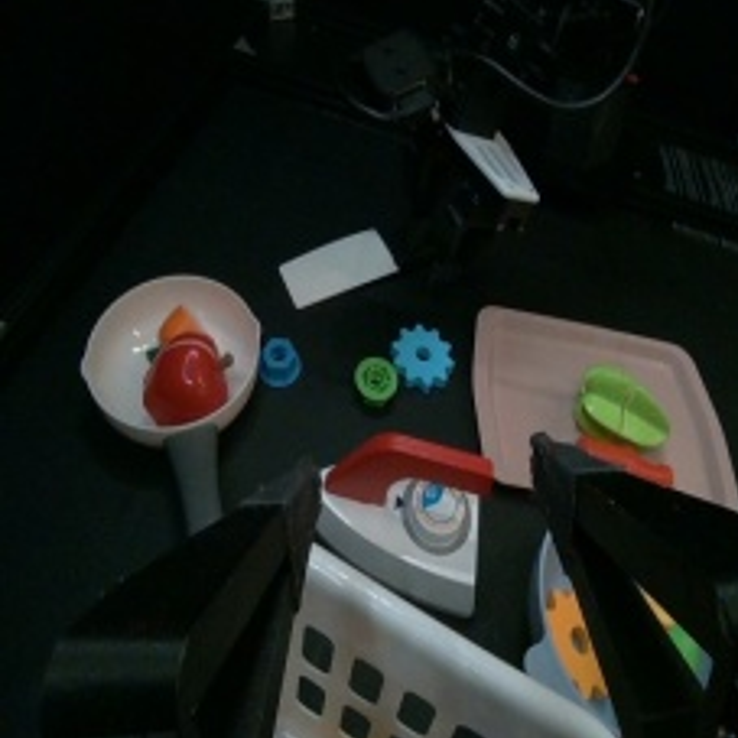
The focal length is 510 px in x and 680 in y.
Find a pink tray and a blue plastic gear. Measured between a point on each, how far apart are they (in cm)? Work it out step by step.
Pink tray: pixel (531, 372), depth: about 45.1 cm
Blue plastic gear: pixel (421, 355), depth: about 44.9 cm
Gap in the image plane: about 9.8 cm
Depth gap = 45.1 - 44.9 = 0.2 cm
Straight-line distance = sqrt(gap in the image plane^2 + depth gap^2) = sqrt(9.8^2 + 0.2^2) = 9.8 cm
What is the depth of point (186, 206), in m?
0.506
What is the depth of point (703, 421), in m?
0.438
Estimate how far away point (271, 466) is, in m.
0.376
